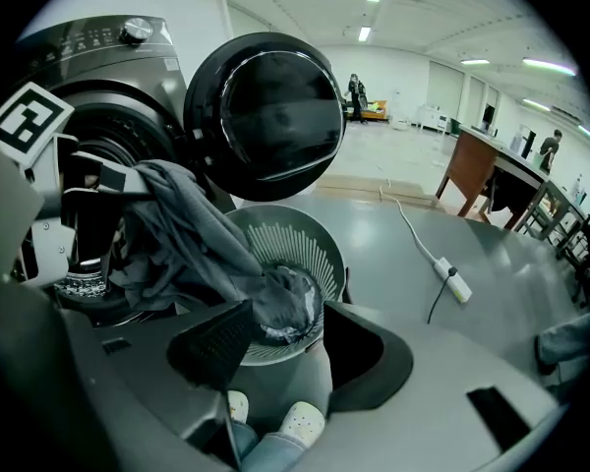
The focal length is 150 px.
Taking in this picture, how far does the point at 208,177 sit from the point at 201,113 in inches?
6.19

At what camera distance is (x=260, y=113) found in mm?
263

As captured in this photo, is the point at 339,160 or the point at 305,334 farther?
the point at 339,160

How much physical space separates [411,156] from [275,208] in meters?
2.742

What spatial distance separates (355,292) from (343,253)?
0.163m

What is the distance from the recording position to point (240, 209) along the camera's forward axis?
0.365 meters

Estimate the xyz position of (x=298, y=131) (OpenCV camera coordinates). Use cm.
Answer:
(1.1, -26.9, 33.2)

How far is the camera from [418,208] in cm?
69.6

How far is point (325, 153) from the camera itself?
397mm

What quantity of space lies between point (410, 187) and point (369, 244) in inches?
41.45

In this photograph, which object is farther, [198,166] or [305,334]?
[305,334]

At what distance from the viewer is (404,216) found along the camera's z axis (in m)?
0.664

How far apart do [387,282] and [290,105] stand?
0.617 m

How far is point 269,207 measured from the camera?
0.366 meters

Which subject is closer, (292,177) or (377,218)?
(292,177)

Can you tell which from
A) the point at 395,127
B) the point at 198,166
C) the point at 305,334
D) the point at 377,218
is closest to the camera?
the point at 198,166

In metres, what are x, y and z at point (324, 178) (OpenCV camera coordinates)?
(0.248, -0.485, 1.189)

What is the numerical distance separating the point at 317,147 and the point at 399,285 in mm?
533

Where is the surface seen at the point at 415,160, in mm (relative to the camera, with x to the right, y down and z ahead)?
(1870, -1141, 1773)

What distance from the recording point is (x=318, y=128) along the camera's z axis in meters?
0.348

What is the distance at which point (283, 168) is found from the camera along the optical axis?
1.180ft

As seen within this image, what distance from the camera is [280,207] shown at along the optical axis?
1.163 ft

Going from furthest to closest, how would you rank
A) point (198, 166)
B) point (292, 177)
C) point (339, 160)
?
point (339, 160), point (292, 177), point (198, 166)
